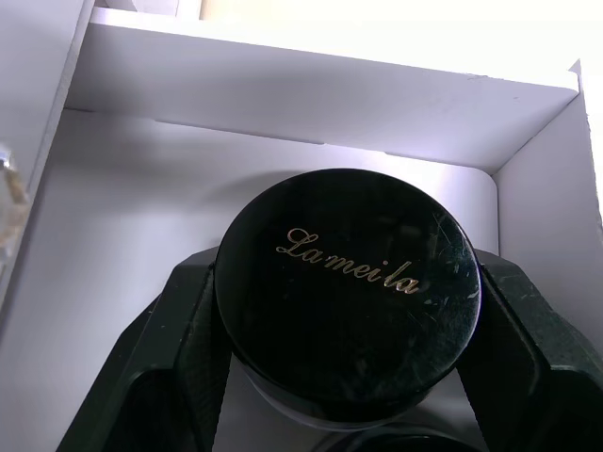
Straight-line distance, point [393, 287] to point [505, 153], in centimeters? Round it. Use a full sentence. The estimated distance from point [505, 153] to point [393, 287] is 7 cm.
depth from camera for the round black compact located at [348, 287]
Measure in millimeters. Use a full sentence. Relative to the camera, the round black compact located at [348, 287] sits at a depth of 68 mm.
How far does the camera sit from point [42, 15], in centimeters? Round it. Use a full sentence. The camera is separated from point [42, 15] by 6 cm.
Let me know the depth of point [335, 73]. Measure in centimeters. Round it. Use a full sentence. The distance from the camera to point [335, 73] is 9 cm.
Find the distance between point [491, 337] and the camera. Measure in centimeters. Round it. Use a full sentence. From where the picture was taken, point [491, 337] is about 7 cm away.
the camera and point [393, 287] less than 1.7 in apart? No
